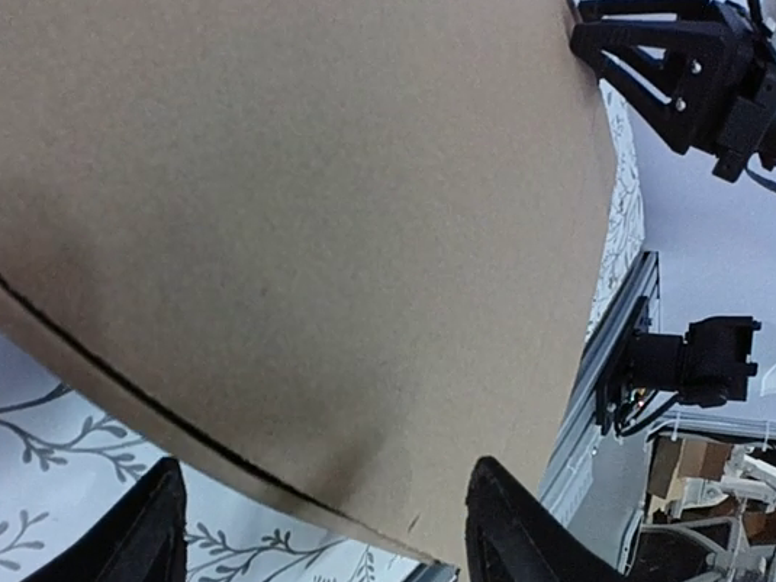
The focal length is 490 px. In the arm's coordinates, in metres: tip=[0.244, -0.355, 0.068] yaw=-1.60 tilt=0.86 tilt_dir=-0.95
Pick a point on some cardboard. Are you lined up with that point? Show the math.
Cardboard: at (261, 157)
Where the gripper would land if lowered straight down: (327, 486)
Error right in the picture ~ -0.014 m
Error up in the picture ~ 0.066 m
Picture right, in the arm's axes = (cos(yaw), sin(yaw)) = (cos(-1.60), sin(-1.60)) = (-0.029, -1.000)
Picture up, in the arm's axes = (-sin(yaw), cos(yaw)) = (1.000, -0.029)
Move = error right * picture right + error up * picture up = -0.014 * (-0.029, -1.000) + 0.066 * (1.000, -0.029) = (0.066, 0.012) m
Target = tip + move = (0.244, -0.355) + (0.066, 0.012) = (0.310, -0.343) m
Distance to move = sqrt(0.066**2 + 0.012**2) = 0.067 m
Lined up (within 0.02 m)? 0.067 >= 0.02, so no
